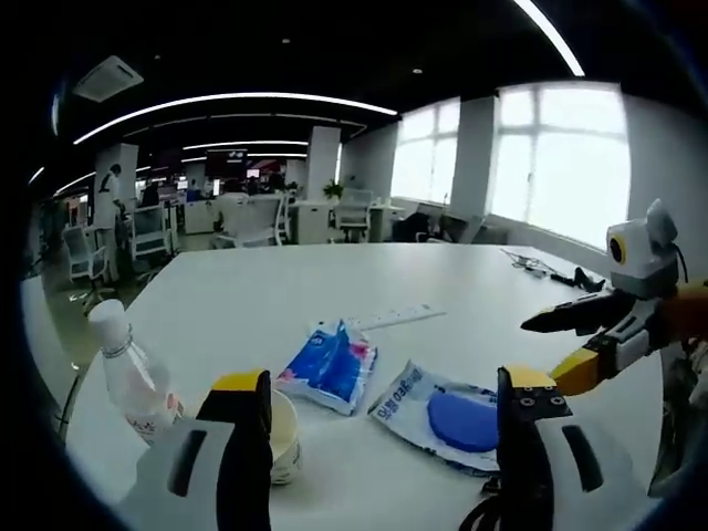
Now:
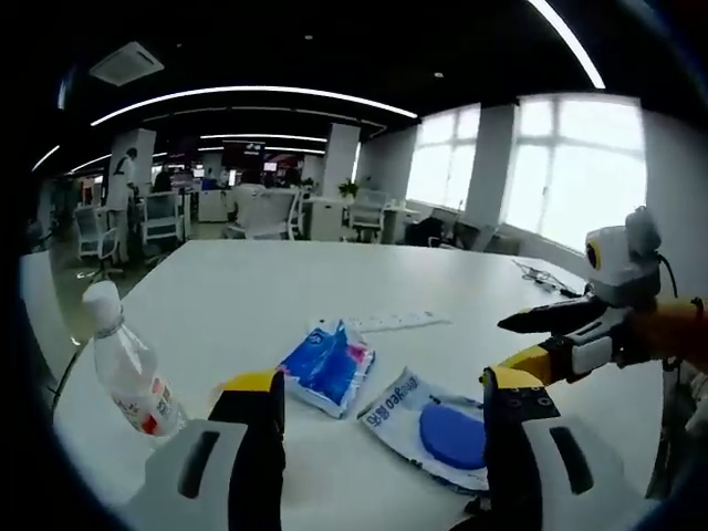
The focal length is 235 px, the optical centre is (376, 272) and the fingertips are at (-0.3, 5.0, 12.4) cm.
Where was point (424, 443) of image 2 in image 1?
[434, 430]
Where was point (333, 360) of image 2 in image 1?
[338, 359]
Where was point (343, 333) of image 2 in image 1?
[344, 333]
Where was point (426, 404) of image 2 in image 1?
[432, 394]
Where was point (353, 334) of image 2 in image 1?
[353, 333]
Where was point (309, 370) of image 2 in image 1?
[316, 371]
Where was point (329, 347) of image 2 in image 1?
[332, 348]
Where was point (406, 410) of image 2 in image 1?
[413, 401]
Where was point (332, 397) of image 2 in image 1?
[341, 395]
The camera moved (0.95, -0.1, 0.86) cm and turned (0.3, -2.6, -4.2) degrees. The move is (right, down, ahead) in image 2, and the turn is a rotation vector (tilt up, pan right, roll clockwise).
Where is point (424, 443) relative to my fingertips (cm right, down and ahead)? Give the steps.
Match in image 1: (434, 430)
Lens distortion: too large to triangulate
Depth: about 19.4 cm
Right of the camera: about 4.9 cm
Down from the camera: about 17.7 cm
Offset = (right, down, depth) - fingertips = (4.9, 17.7, 19.4) - (-0.3, 5.0, 12.4) = (5.2, 12.7, 7.0) cm
Would closing now pinch that exact spot? no
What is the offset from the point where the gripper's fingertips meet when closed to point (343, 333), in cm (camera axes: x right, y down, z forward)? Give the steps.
Match in image 1: (344, 333)
Lens distortion: small
With the camera's turn undone = (344, 333) rotated by (-0.3, 2.6, 4.2) degrees = (350, 332)
Parallax in x = 350 - 343 = 7 px, too small to triangulate
Depth: about 32.8 cm
Right of the camera: about -4.8 cm
Down from the camera: about 8.7 cm
Offset = (right, down, depth) - fingertips = (-4.8, 8.7, 32.8) - (-0.3, 5.0, 12.4) = (-4.5, 3.7, 20.4) cm
Would closing now pinch that exact spot? no
